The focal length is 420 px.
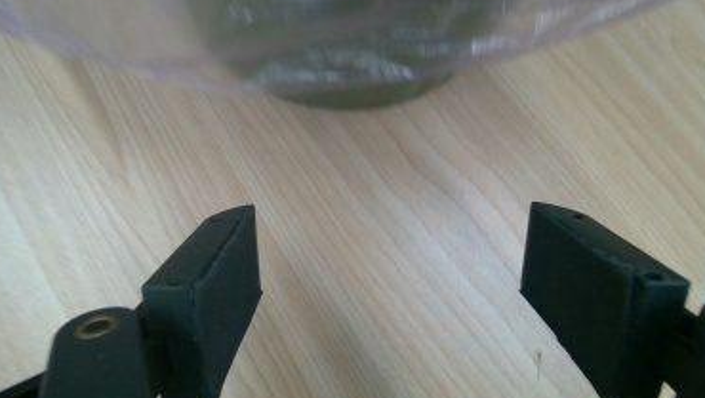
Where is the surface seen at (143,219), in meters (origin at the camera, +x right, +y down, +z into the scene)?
(-0.082, 0.008, 0.162)

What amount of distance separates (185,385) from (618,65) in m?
0.258

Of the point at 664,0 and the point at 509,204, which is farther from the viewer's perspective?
the point at 664,0

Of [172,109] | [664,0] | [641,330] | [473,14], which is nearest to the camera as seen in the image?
[641,330]

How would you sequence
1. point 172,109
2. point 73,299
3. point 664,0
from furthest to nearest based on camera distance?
1. point 664,0
2. point 172,109
3. point 73,299

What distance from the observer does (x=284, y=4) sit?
0.648ft

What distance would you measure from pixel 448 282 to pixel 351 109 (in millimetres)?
88

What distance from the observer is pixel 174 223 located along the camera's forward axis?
164mm

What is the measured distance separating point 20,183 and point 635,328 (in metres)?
0.198

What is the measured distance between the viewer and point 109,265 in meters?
0.156

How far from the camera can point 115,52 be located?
180 mm

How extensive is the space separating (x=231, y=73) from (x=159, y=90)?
3.2 centimetres

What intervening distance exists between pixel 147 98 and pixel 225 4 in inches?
2.27

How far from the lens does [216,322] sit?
0.072 metres

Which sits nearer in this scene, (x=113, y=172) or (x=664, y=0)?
(x=113, y=172)

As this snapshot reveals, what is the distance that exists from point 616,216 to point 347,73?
14.6 cm

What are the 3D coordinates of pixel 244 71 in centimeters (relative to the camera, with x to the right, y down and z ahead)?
(-4.9, -5.8, 18.9)

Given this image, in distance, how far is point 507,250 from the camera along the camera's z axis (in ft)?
0.600

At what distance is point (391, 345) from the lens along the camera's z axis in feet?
0.537

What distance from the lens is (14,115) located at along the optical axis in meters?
0.165

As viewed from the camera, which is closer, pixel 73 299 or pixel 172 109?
pixel 73 299

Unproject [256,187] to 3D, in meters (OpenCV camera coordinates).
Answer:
(-0.040, -0.005, 0.173)

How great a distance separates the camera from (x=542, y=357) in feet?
0.563
